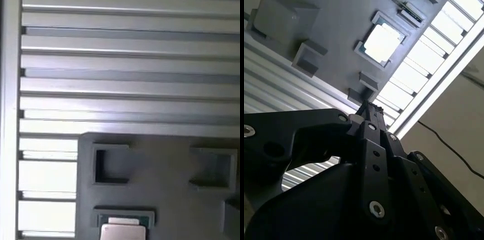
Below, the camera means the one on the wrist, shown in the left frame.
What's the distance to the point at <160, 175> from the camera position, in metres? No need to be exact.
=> 0.34 metres
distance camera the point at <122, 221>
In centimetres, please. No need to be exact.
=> 32 centimetres
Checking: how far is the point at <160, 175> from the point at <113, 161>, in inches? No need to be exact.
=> 2 inches
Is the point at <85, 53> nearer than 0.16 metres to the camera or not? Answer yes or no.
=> no
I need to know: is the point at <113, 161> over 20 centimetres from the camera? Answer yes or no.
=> yes
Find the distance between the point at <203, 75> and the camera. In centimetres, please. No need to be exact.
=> 35 centimetres
